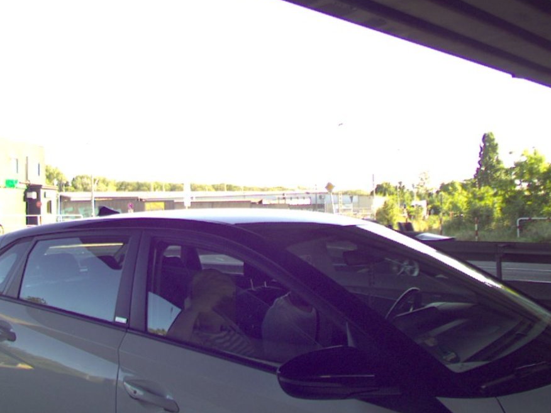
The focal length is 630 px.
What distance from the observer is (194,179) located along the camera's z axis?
2398 centimetres

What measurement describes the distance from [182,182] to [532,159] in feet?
123

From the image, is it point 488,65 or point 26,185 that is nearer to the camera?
point 488,65

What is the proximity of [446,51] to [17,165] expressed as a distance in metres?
43.8

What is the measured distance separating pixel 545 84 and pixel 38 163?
44.8m

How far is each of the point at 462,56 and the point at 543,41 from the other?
2.19 meters

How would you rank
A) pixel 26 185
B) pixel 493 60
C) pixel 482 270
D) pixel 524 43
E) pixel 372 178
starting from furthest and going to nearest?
pixel 26 185, pixel 372 178, pixel 493 60, pixel 524 43, pixel 482 270

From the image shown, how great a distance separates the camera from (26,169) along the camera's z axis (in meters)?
51.8

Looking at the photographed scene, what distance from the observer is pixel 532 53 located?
52.4 feet

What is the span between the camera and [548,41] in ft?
54.9

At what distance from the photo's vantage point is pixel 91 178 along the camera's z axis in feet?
248

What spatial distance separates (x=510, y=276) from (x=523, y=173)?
178 ft

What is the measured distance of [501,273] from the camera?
285 cm

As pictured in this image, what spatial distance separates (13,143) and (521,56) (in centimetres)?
4269

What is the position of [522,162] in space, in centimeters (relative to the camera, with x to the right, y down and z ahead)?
(1904, -342, 5321)

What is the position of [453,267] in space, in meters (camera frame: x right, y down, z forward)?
(0.77, 0.26, 2.94)

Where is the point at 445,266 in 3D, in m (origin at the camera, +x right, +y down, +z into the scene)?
(0.72, 0.25, 2.90)

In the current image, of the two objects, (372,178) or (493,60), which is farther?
(372,178)

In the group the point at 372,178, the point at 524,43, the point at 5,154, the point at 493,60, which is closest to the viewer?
the point at 524,43

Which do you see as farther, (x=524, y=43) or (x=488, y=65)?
(x=488, y=65)

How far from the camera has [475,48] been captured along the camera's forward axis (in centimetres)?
1527

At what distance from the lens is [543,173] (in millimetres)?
51711

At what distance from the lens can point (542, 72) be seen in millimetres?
18298
